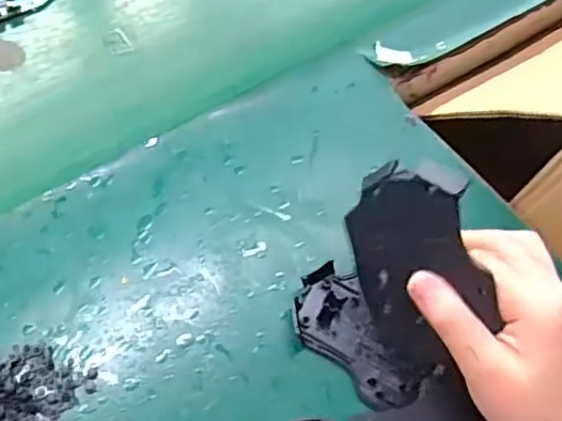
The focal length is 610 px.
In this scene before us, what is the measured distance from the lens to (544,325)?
0.333m

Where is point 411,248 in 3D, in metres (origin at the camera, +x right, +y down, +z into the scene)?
(0.070, 0.022, 0.363)

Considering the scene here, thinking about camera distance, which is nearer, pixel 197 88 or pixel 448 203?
pixel 448 203

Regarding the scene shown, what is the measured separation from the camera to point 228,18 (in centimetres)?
51.6

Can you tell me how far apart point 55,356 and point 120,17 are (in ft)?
0.964

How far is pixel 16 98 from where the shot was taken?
1.433ft

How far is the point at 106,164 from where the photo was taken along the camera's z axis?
41.7 cm

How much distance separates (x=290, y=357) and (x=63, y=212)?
17.8 centimetres

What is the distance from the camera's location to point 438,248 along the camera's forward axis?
1.164ft

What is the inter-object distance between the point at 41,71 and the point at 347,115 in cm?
23.7

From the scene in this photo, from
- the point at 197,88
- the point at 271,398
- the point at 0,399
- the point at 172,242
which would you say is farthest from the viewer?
the point at 197,88

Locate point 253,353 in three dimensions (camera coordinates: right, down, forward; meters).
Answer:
(-0.018, 0.088, 0.375)

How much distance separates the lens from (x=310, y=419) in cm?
35.9

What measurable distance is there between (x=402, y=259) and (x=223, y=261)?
0.360ft

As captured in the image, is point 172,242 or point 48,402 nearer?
point 48,402

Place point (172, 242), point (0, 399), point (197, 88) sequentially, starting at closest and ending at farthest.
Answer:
1. point (0, 399)
2. point (172, 242)
3. point (197, 88)

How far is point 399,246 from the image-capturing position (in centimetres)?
36.6

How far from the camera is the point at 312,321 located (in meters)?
0.389

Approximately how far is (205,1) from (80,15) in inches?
4.18

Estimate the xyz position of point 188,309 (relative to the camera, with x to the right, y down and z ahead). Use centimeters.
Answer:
(-5.9, 6.3, 37.9)

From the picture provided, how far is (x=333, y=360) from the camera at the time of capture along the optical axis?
0.380 m

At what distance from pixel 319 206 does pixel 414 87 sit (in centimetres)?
16.0

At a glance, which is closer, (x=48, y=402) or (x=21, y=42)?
(x=48, y=402)
